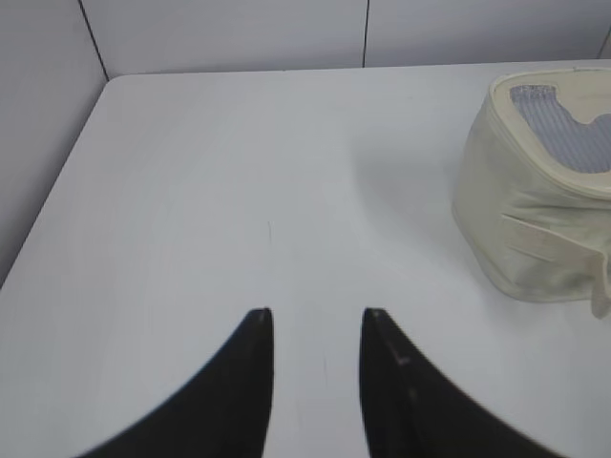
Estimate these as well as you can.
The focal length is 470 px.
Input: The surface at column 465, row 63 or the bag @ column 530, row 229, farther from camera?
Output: the surface at column 465, row 63
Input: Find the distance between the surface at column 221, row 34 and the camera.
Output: about 67.4 cm
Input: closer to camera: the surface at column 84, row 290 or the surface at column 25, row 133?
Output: the surface at column 84, row 290
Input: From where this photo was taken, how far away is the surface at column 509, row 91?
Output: about 38.7 cm
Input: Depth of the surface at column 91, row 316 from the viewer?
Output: about 41.3 cm
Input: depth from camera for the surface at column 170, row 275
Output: about 44.1 cm
